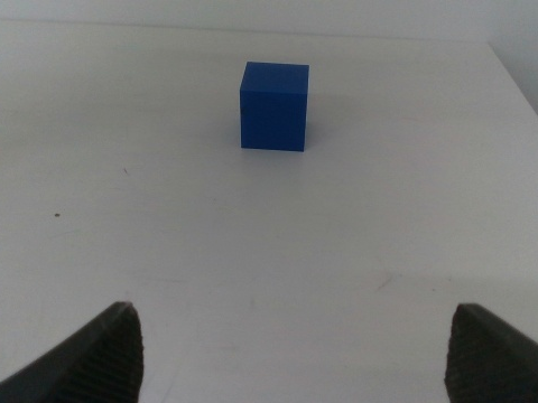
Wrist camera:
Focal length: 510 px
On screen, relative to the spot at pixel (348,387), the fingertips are higher.
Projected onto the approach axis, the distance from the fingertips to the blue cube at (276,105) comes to 28.5 cm.
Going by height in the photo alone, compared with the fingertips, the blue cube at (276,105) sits higher.
